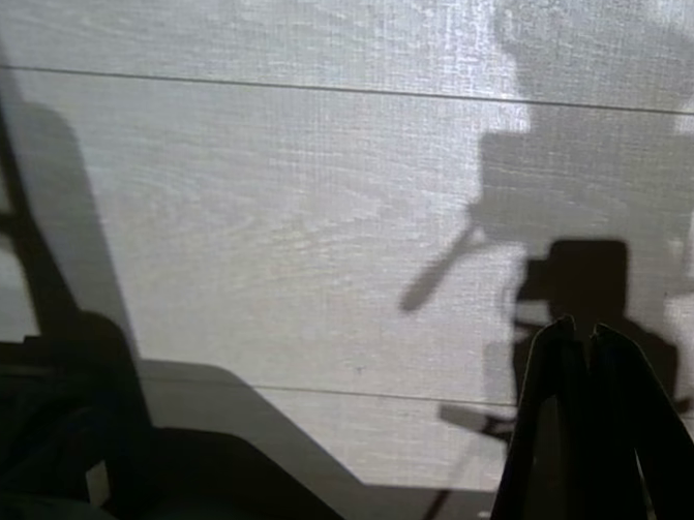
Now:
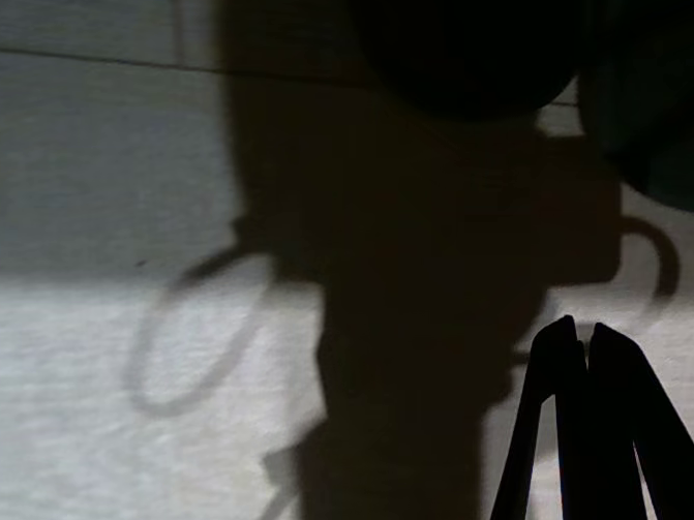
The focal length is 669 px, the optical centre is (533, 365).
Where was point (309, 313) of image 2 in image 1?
out of view
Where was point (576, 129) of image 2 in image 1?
out of view
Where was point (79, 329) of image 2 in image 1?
out of view
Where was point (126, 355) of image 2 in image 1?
out of view
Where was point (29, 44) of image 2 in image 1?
out of view
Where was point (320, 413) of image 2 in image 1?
out of view
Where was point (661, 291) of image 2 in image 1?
out of view
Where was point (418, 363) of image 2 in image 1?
out of view
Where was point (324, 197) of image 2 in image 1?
out of view
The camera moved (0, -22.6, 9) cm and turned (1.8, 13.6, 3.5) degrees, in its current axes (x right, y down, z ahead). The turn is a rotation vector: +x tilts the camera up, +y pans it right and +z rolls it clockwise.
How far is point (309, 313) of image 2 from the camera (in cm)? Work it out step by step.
In image 1: out of view, so can't triangulate
Estimated depth ≈ 24.8 cm
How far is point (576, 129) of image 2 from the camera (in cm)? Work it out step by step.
In image 1: out of view, so can't triangulate
Estimated depth ≈ 24.6 cm
